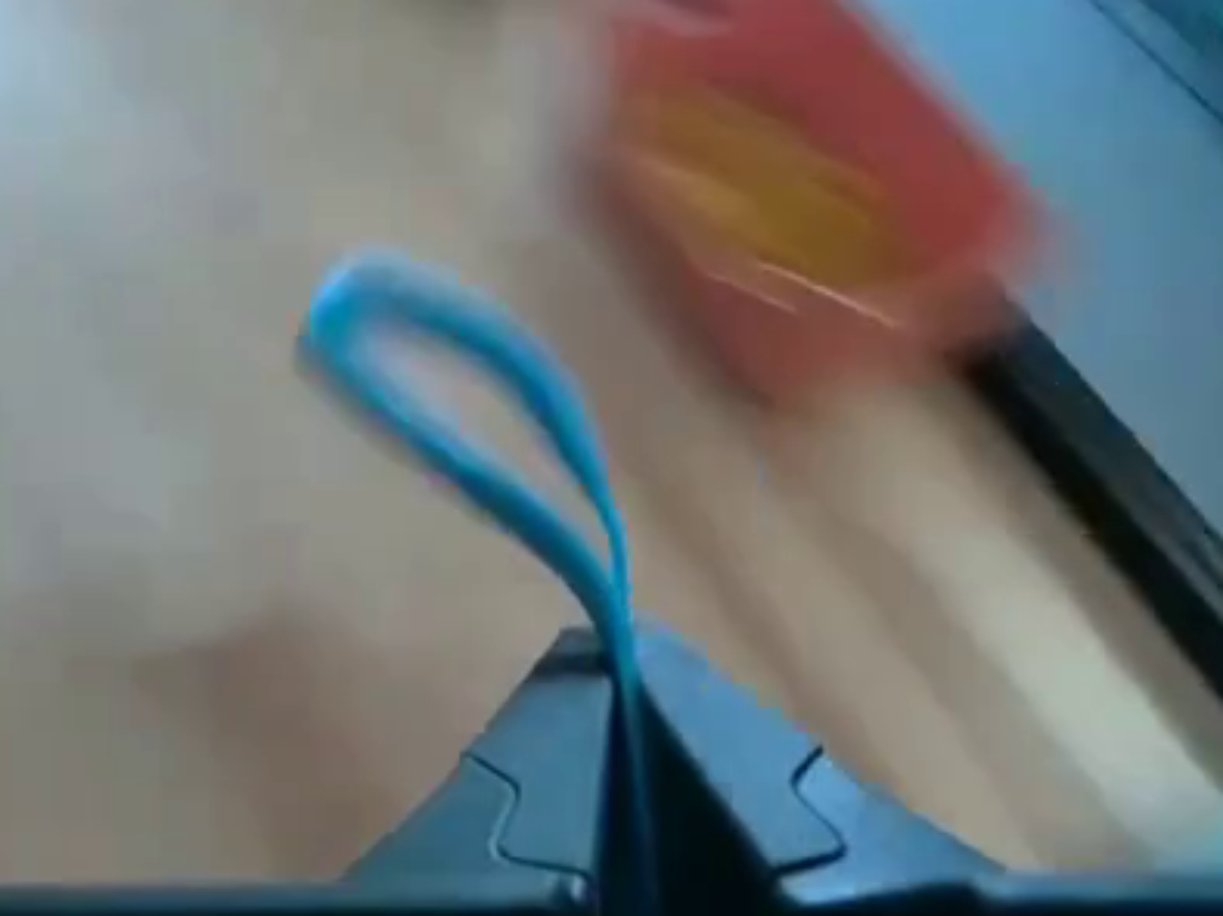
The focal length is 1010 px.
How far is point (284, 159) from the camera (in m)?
0.315
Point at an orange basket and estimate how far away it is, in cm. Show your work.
Pixel: (734, 29)
Endpoints: (664, 284), (908, 69)
Apparent span = √((908 - 664)² + (284 - 69)²) = 325 px
Real span ≈ 11.5 cm
Distance = focal length × real span / apparent span = 1010 × 11.5 / 325 = 35.7 cm
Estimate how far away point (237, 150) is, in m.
0.312
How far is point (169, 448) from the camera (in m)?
0.256
